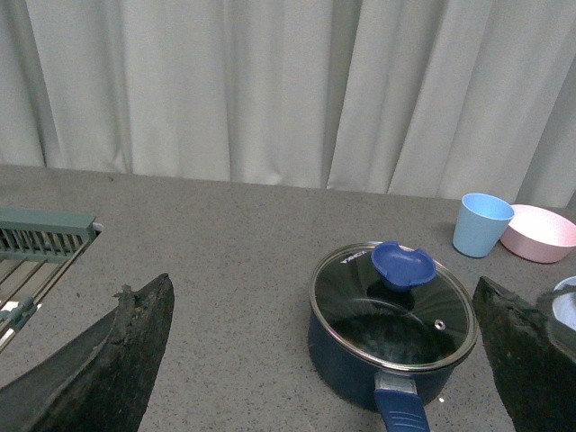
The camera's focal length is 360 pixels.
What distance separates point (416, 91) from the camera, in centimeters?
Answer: 63 cm.
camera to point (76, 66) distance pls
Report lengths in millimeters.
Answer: 623 mm.
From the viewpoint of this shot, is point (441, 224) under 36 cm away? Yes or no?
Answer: No.
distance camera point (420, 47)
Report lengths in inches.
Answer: 23 in.
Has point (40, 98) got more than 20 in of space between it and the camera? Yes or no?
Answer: Yes.
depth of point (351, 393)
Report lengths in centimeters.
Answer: 35 cm.
